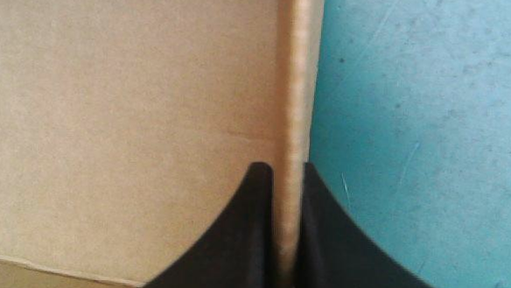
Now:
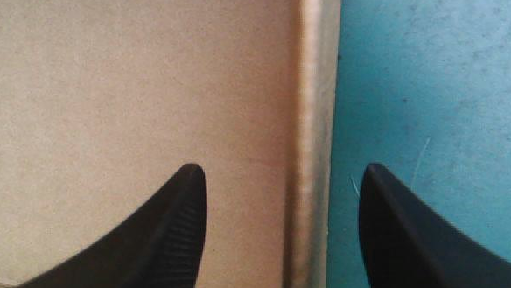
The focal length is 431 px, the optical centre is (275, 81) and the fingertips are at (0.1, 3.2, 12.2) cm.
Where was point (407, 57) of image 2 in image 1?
[404, 65]
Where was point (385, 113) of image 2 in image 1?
[379, 115]
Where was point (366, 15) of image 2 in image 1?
[370, 24]
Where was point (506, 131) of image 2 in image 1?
[488, 143]
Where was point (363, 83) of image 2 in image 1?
[361, 85]
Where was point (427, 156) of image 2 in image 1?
[414, 160]
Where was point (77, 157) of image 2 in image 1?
[53, 126]
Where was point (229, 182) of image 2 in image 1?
[209, 154]
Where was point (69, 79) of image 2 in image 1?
[46, 45]
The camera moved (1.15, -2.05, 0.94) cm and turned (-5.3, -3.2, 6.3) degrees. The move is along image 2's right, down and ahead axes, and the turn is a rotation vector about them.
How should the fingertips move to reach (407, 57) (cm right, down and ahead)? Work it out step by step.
In image 1: (404, 65)
Lens distortion: small
Corrected for the turn = (404, 65) rotated by (5.3, 3.2, -6.3) degrees = (427, 8)
Disparity in y = 8 - 57 = -49 px
Pixels from centre = 8 - 81 = -73 px
Depth = (focal length · move down - pixels from centre · move ahead) / disparity = (431 · (-2.05) - (-73) · 0.94) / (-49) = (-883.55 - (-68.62)) / (-49) = -814.93 / (-49) = 16.6 cm
Right of the camera = (x - centre x) · depth / focal length = (407 - 275) · 16.6 / 431 = 5.1 cm
Down from the camera = (y - centre y) · depth / focal length = (57 - 81) · 16.6 / 431 = -0.9 cm
Offset = (right, down, depth) - fingertips = (5.1, -0.9, 16.6) - (0.1, 3.2, 12.2) = (5.0, -4.1, 4.4) cm
If I closed now, would that point be between the fingertips? no
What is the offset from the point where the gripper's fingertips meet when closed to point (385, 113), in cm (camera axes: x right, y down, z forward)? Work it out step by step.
In image 1: (379, 115)
Lens distortion: small
Corrected for the turn = (379, 115) rotated by (5.3, 3.2, -6.3) degrees = (406, 62)
Disparity in y = 62 - 113 = -51 px
Pixels from centre = 62 - 81 = -19 px
Depth = (focal length · move down - pixels from centre · move ahead) / disparity = (431 · (-2.05) - (-19) · 0.94) / (-51) = (-883.55 - (-17.86)) / (-51) = -865.69 / (-51) = 17.0 cm
Right of the camera = (x - centre x) · depth / focal length = (385 - 275) · 17.0 / 431 = 4.3 cm
Down from the camera = (y - centre y) · depth / focal length = (113 - 81) · 17.0 / 431 = 1.3 cm
Offset = (right, down, depth) - fingertips = (4.3, 1.3, 17.0) - (0.1, 3.2, 12.2) = (4.2, -1.9, 4.8) cm
If I closed now, would that point be between the fingertips? no
